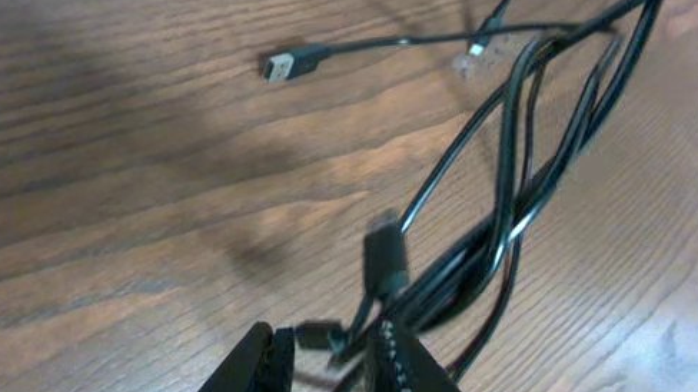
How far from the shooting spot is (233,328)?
196 mm

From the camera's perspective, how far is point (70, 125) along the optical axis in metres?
0.182

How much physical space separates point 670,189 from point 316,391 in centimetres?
33.1

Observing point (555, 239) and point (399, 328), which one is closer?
point (399, 328)

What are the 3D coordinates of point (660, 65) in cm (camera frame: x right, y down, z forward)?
(27.2, -11.5, 41.1)

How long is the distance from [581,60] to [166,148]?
1.022ft

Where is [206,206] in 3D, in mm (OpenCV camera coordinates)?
(-63, 5, 201)

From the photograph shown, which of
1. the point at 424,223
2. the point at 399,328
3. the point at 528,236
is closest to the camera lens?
the point at 399,328

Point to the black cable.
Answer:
(442, 289)

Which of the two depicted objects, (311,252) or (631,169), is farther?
(631,169)

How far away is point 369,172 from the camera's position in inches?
9.63

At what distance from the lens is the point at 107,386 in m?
0.170

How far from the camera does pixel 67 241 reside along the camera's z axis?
0.173m

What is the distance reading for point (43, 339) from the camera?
6.45 inches

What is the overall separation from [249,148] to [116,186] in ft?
0.197

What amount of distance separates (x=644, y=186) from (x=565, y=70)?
0.109 meters

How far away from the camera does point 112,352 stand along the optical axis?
173 millimetres

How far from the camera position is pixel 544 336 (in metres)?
0.279
